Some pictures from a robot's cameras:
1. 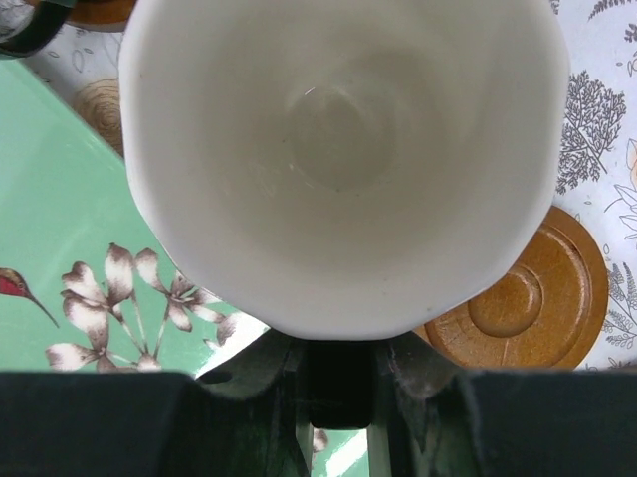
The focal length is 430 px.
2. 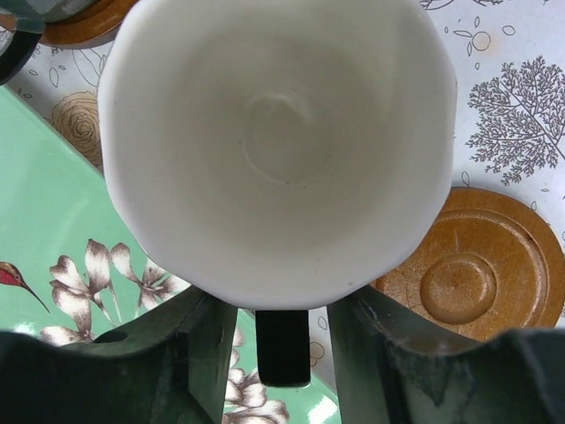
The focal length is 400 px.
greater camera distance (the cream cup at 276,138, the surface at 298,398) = The surface at 298,398
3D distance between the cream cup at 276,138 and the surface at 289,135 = 4 mm
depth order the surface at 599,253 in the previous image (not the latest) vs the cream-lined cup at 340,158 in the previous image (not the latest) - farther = The surface at 599,253 in the previous image (not the latest)
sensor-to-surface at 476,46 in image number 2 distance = 196 mm
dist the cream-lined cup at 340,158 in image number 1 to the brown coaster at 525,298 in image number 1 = 157 mm
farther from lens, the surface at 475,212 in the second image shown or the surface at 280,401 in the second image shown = The surface at 280,401 in the second image shown
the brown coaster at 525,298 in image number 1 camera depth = 223 mm
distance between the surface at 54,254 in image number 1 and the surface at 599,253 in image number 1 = 278 mm
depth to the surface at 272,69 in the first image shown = 103 mm
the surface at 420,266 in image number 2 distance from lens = 210 mm
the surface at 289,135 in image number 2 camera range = 112 mm
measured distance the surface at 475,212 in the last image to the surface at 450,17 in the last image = 98 mm
